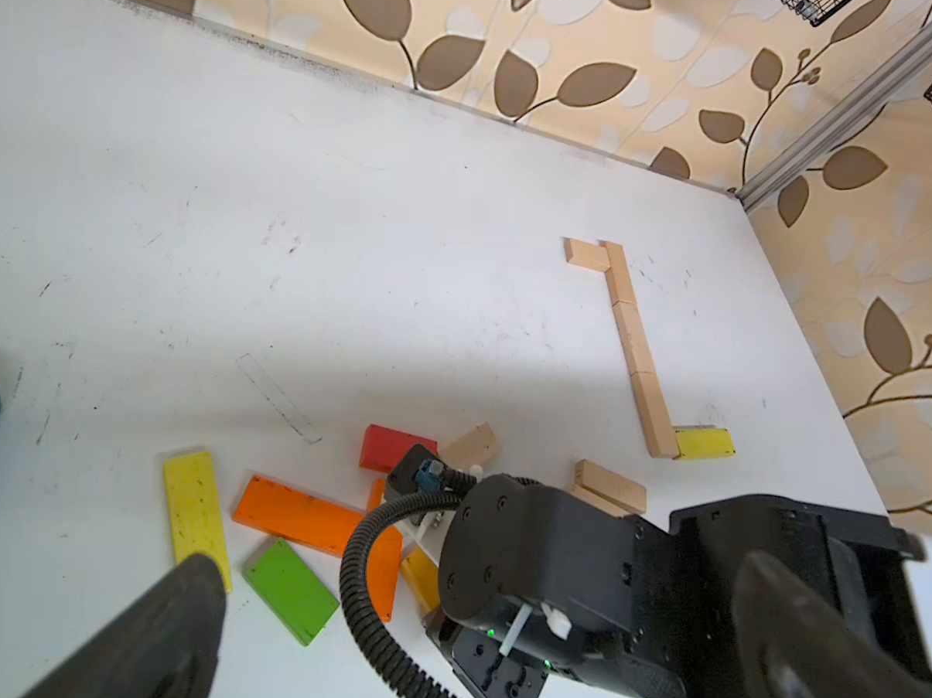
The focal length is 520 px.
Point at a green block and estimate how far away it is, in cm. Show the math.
Pixel: (300, 598)
Opposite edges: (262, 556), (323, 626)
Size in the image = √((323 − 262)² + (626 − 556)²) = 93 px
Real size ≈ 5.9 cm
Depth = focal length × real size ÷ size in the image = 520 × 5.9 ÷ 93 = 33.0 cm
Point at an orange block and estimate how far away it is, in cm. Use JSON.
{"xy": [274, 509], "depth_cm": 36.1}
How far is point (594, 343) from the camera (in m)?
0.60
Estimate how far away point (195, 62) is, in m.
0.55
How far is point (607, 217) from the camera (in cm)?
74.1
